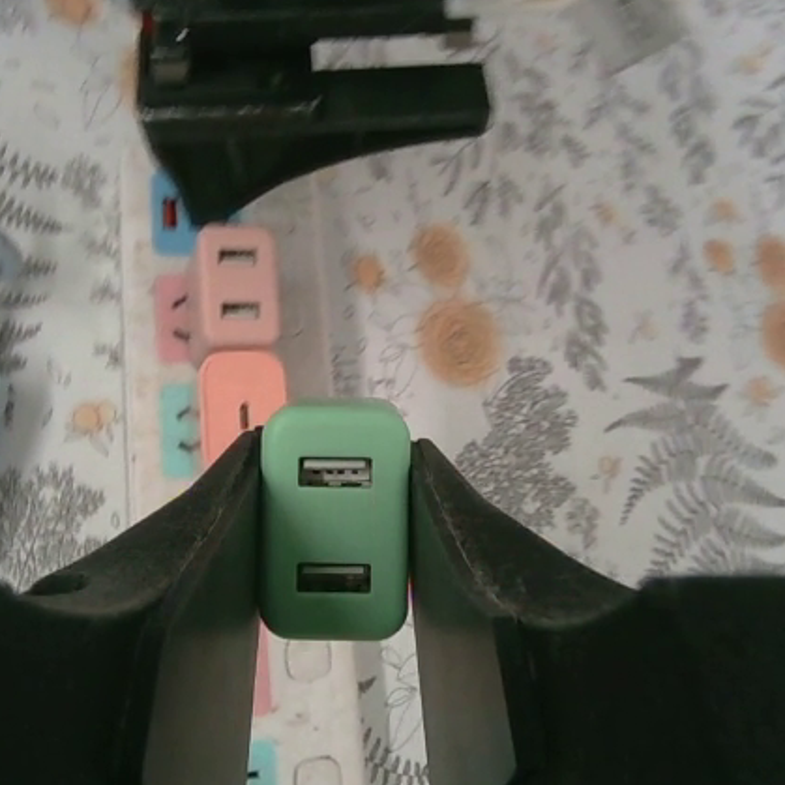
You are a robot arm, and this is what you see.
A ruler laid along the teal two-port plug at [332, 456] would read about 3.9 centimetres.
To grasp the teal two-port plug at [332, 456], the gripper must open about 1.9 centimetres.
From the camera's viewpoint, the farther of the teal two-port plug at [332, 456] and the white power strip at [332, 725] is the white power strip.
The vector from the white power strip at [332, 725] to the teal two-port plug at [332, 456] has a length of 17.8 centimetres.
